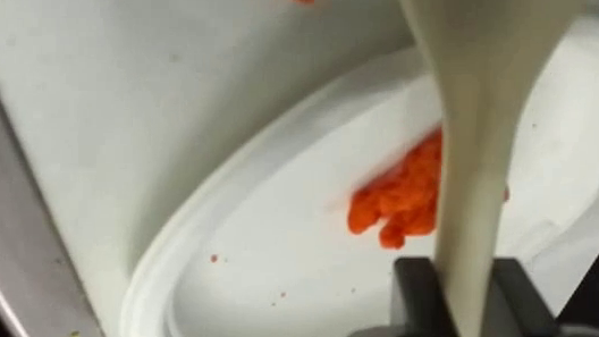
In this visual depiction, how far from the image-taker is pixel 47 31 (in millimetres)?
127

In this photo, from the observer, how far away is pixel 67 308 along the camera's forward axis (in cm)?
18.8

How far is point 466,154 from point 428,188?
51mm

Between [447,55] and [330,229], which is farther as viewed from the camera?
[330,229]

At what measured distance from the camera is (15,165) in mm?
145

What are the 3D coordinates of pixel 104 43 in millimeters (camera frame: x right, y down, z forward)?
(-31, -20, 135)

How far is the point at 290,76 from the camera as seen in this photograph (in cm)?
16.2

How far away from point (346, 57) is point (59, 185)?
0.198 feet

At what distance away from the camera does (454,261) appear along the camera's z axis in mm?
156

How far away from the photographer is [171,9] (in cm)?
13.6

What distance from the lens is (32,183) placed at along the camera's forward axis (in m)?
0.152

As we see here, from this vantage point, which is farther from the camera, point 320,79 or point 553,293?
point 553,293

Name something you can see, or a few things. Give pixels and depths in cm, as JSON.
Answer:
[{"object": "white plate", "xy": [273, 295], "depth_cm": 23.3}]

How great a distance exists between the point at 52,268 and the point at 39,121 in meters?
0.044

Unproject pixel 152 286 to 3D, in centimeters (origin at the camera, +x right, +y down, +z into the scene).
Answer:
(-3.0, 2.4, 17.0)

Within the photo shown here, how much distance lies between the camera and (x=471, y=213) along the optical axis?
0.502 feet

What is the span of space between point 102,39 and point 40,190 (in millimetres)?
36
